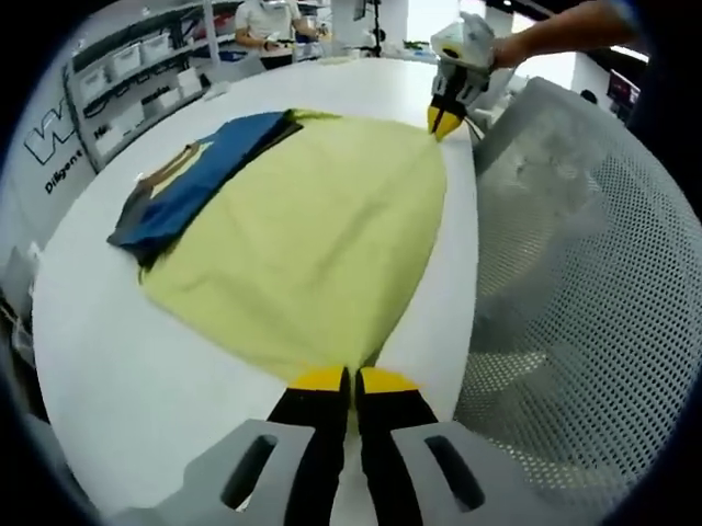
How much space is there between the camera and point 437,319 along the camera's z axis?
144 mm

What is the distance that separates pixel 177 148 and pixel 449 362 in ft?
1.881

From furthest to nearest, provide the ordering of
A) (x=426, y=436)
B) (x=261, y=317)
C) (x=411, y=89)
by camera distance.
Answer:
(x=411, y=89)
(x=261, y=317)
(x=426, y=436)

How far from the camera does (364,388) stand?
8.8 centimetres

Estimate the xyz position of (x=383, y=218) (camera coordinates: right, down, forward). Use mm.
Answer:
(23, -37, 193)

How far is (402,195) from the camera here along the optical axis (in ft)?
0.698

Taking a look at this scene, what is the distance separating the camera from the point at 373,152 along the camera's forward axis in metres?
0.261

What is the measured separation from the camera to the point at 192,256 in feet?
0.558

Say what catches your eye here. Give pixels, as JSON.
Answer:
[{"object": "white counter", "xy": [121, 362]}, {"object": "person", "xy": [267, 22]}]

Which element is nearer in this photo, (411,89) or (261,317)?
(261,317)

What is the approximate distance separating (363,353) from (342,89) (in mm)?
630

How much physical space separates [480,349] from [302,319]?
0.119 metres

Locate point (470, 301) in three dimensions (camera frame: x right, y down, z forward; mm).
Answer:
(82, 28, 152)

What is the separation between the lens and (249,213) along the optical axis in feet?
0.656

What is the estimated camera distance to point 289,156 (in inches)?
10.30

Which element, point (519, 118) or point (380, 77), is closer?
point (519, 118)

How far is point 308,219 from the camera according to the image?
0.193m

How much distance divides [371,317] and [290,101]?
534 millimetres
